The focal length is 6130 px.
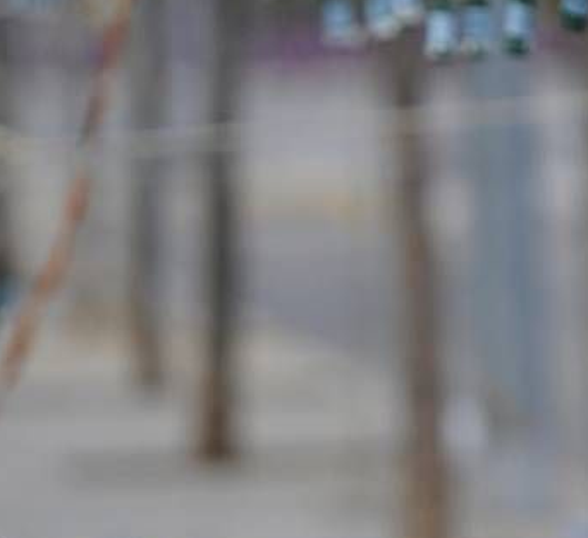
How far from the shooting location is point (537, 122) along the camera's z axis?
28088 mm

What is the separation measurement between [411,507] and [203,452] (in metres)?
6.62

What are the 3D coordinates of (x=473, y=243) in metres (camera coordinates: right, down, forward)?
(0.88, -0.13, 29.93)

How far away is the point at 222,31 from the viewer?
3227 centimetres

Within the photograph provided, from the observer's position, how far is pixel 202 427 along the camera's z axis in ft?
109

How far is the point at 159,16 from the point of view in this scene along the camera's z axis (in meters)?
39.0

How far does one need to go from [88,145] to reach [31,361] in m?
26.3

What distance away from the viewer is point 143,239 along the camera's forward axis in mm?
39911

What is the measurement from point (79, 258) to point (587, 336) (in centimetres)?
539

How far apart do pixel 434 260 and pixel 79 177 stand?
35.4ft

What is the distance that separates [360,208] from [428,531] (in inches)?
1367

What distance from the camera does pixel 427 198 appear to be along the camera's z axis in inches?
1049

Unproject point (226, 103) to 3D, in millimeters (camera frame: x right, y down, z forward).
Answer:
(-364, -884, 32825)

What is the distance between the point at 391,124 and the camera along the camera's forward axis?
26.1 m

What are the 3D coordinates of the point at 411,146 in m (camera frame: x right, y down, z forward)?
(0.50, -0.52, 26.02)

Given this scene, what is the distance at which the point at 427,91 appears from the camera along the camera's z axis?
27448 mm

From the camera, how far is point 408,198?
26505 mm
